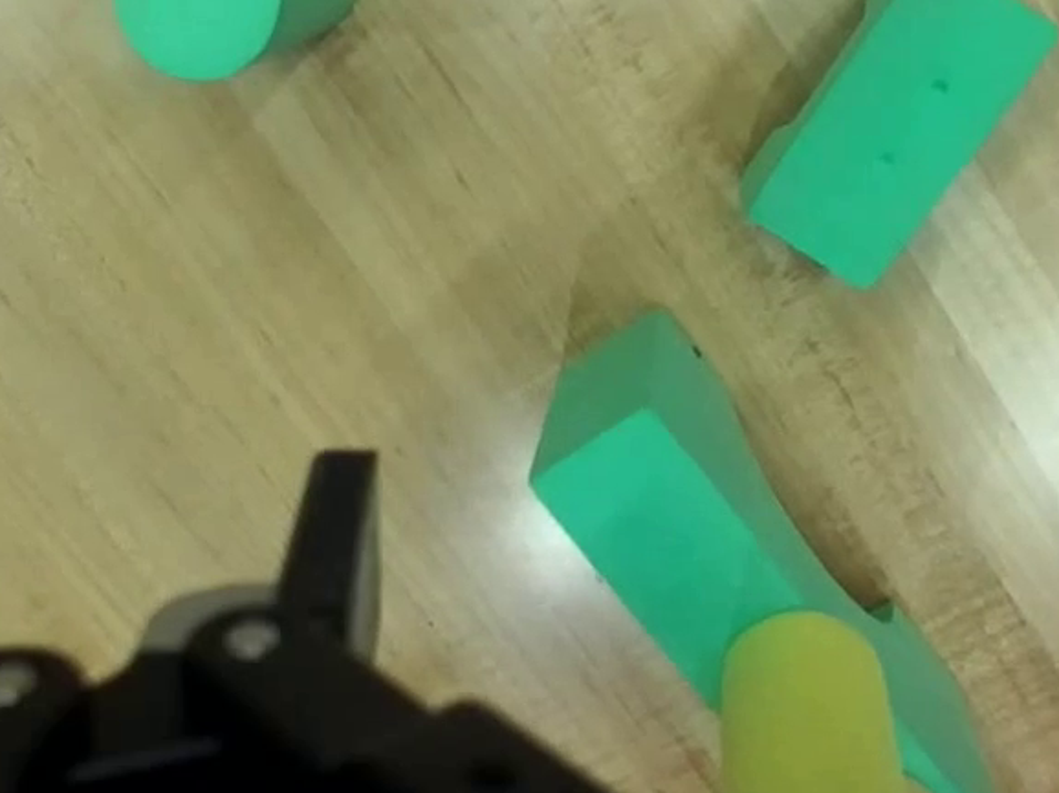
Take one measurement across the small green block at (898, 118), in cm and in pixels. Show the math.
True size: about 3.9 cm
Opposite edges: (828, 72), (966, 163)
Apparent size = sqrt((966 - 828)^2 + (163 - 72)^2) = 165 px
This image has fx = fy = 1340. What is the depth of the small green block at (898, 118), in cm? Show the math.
Distance = focal length * true size / apparent size = 1340 * 3.9 / 165 = 31.7 cm
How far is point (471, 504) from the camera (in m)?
0.412
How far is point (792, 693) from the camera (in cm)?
29.2
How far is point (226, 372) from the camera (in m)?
0.409
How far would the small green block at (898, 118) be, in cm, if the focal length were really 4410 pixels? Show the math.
Distance = focal length * true size / apparent size = 4410 * 3.9 / 165 = 104.2 cm
